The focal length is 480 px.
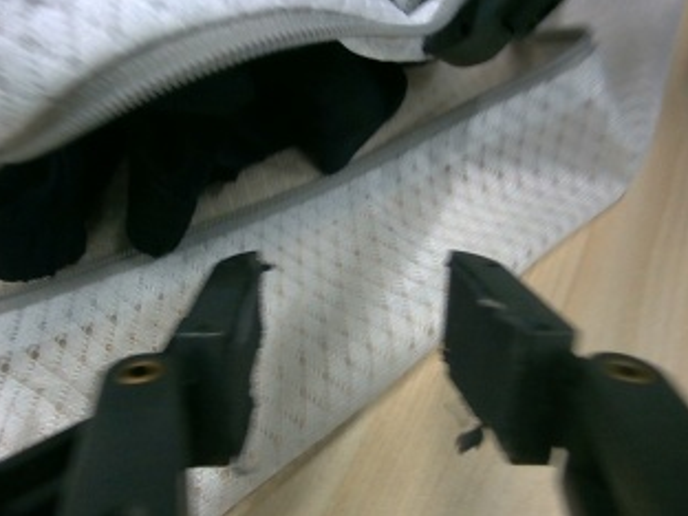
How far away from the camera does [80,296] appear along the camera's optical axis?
0.419ft

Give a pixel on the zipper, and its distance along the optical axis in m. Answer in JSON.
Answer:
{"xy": [466, 113], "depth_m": 0.164}

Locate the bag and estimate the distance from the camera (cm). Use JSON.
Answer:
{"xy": [358, 232], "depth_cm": 14.7}

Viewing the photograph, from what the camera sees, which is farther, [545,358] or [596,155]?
[596,155]

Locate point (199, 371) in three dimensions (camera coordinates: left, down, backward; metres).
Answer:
(0.021, 0.017, -0.069)

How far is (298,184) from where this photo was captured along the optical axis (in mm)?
151

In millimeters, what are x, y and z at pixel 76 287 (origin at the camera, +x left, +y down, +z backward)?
(75, 8, -129)

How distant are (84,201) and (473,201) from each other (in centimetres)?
11.8

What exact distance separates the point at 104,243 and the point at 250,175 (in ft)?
0.16

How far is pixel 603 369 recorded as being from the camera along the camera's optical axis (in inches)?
2.59

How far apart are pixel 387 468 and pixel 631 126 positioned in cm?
14.1

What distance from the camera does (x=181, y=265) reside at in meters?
0.13

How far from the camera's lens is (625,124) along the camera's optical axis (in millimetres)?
169

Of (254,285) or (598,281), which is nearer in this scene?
(254,285)

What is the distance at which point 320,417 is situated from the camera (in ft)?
0.40

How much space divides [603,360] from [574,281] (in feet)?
0.29

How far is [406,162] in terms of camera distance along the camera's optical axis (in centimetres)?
15.7

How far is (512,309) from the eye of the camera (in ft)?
0.25

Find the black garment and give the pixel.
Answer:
(181, 157)
